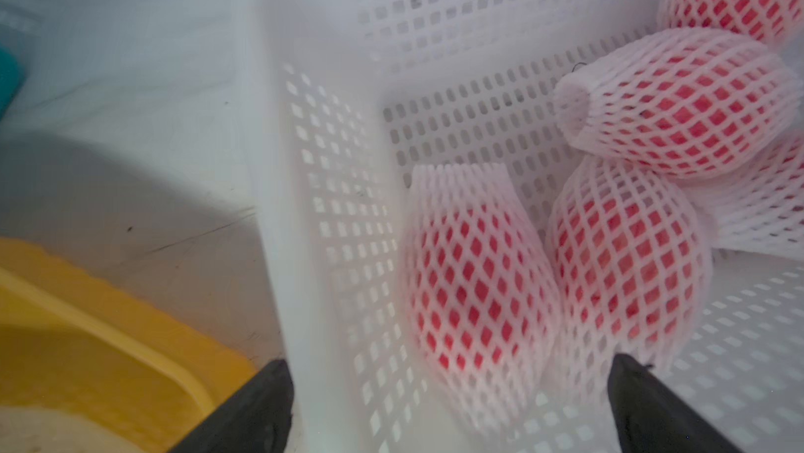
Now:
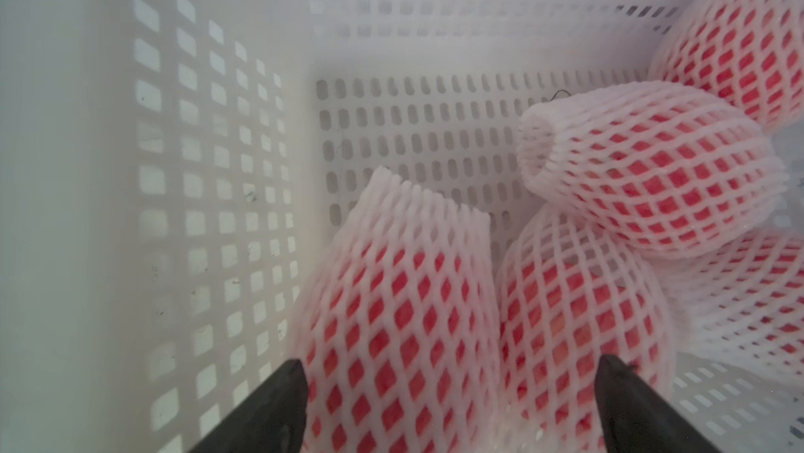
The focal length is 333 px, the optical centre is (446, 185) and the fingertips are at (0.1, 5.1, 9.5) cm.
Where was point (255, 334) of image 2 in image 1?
[386, 302]
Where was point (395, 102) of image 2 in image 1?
[443, 110]
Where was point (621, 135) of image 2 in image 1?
[646, 81]
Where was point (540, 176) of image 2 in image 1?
[582, 132]
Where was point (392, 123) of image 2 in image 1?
[444, 126]
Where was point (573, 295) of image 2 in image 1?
[614, 233]
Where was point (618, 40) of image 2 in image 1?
[620, 7]
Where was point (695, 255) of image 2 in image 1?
[732, 168]
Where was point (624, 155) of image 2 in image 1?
[652, 97]
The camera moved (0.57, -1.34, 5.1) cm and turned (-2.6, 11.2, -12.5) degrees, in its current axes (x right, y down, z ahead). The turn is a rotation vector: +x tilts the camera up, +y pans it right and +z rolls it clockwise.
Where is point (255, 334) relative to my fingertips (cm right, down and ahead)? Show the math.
In image 1: (386, 302)
Lens distortion: small
Without the rotation = (386, 302) rotated by (2.6, -11.2, 12.5) degrees = (293, 268)
Disparity in y = 268 − 334 = -66 px
Pixels from centre = 268 − 185 = 83 px
Depth = (focal length × move down − pixels from centre × move ahead) ÷ disparity = (333 × (-1.34) − 83 × 5.1) ÷ (-66) = (-446.22 − 423.3) ÷ (-66) = -869.52 ÷ (-66) = 13.2 cm
Right of the camera ≈ -7.6 cm
Down from the camera ≈ 5.5 cm
Offset = (right, down, depth) − fingertips = (-7.6, 5.5, 13.2) − (0.1, 5.1, 9.5) = (-7.7, 0.4, 3.7) cm
Would closing now pinch that exact spot? no
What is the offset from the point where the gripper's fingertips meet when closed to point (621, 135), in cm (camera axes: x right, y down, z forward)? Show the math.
In image 1: (646, 81)
Lens distortion: small, but non-square pixels can throw off triangulation
Depth ≈ 14.1 cm
Right of the camera = (x − centre x) × depth ÷ focal length = (621 − 446) × 14.1 ÷ 333 = 7.4 cm
Down from the camera = (y − centre y) × depth ÷ focal length = (135 − 185) × 14.1 ÷ 333 = -2.1 cm
Offset = (right, down, depth) − fingertips = (7.4, -2.1, 14.1) − (0.1, 5.1, 9.5) = (7.3, -7.2, 4.6) cm
Would closing now pinch that exact spot? no
